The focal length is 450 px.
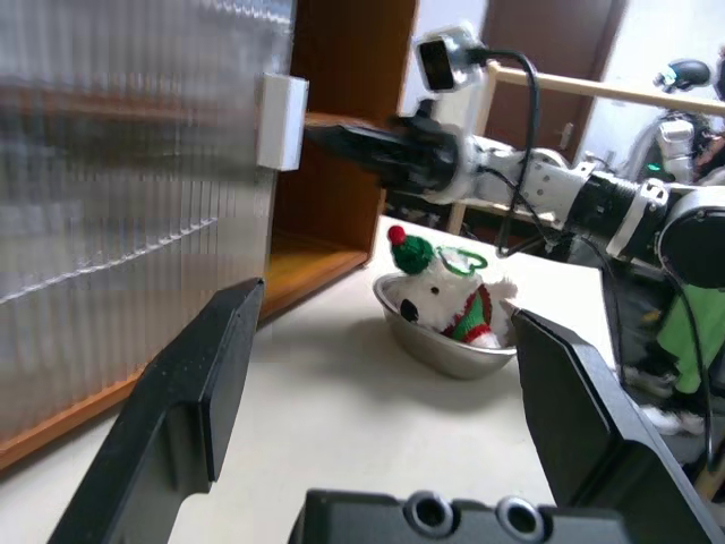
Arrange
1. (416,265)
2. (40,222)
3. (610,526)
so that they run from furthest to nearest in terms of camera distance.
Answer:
(416,265)
(40,222)
(610,526)

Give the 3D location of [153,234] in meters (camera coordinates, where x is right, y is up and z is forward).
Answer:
(-0.105, 0.020, 0.226)

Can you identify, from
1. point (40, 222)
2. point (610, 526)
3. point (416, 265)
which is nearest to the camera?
point (610, 526)

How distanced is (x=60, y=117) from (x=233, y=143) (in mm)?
99

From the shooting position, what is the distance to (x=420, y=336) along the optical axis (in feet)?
1.10

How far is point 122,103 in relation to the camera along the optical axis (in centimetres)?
19.1

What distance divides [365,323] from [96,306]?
0.768 feet

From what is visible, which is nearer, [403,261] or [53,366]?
[53,366]

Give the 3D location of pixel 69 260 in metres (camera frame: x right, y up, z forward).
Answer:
(-0.126, 0.006, 0.191)

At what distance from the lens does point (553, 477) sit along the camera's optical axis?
8.5cm

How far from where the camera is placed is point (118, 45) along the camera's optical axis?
0.18 m

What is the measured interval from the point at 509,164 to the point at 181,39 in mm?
263

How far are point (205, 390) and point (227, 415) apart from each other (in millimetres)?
13

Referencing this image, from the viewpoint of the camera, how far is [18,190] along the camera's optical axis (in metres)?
0.17

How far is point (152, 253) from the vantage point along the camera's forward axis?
229mm

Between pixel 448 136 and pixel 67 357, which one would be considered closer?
pixel 67 357

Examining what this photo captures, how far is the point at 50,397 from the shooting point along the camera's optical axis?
20.4 centimetres

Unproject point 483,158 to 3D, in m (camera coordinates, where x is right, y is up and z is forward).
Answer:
(0.100, 0.096, 0.368)

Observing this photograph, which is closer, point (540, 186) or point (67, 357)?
point (67, 357)

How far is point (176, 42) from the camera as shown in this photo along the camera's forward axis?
0.20 metres

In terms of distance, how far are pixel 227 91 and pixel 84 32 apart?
81 millimetres

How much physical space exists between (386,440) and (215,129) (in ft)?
0.67

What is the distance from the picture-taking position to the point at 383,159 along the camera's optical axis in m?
0.33
